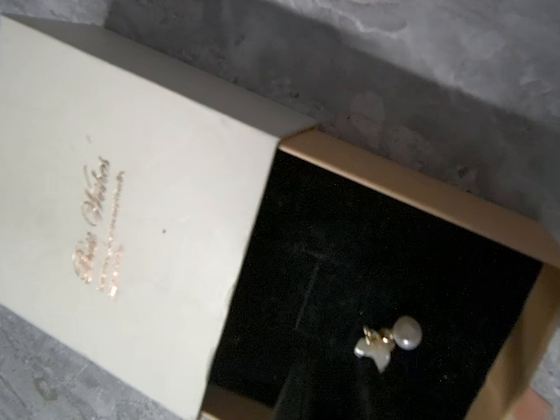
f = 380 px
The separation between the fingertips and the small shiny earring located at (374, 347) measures 2.2 centimeters.
